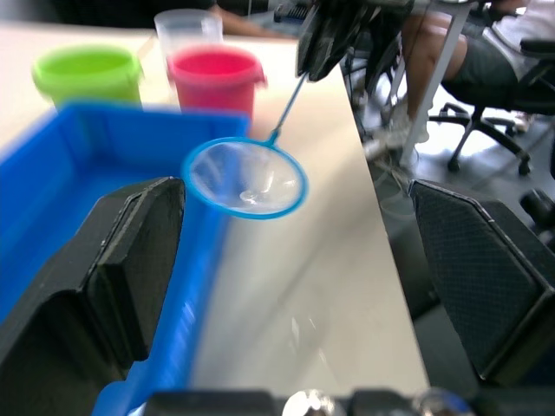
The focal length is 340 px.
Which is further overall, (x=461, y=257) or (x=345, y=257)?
(x=345, y=257)

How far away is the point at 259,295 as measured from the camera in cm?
28.3

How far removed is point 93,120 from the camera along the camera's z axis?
1.174 ft

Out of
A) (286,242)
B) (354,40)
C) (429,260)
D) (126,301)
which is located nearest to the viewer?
(126,301)

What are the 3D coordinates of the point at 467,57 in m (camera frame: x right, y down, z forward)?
(0.633, -0.481, 1.090)

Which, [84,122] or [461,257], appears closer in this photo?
[461,257]

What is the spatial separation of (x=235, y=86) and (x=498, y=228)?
36.2 centimetres

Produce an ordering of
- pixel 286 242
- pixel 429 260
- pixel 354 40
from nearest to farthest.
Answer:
pixel 429 260 → pixel 354 40 → pixel 286 242

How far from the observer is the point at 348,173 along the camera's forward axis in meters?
0.433

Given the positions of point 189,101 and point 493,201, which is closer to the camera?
point 493,201

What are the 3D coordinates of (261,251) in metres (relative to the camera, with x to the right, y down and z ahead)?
(-0.012, 0.044, 0.320)

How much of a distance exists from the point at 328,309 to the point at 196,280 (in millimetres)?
116

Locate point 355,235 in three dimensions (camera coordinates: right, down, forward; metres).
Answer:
(0.083, 0.031, 0.345)

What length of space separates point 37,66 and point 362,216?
16.38 inches

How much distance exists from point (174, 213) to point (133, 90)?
1.201 ft

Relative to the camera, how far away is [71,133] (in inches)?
13.29

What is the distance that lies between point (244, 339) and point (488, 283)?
214 millimetres

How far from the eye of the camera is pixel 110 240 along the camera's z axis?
0.061 meters

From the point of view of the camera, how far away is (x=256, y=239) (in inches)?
13.06

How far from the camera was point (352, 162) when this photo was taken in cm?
45.1

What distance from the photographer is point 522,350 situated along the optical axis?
6.0cm

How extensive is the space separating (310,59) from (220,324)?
0.697 ft

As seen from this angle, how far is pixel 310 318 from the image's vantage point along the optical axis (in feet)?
0.882
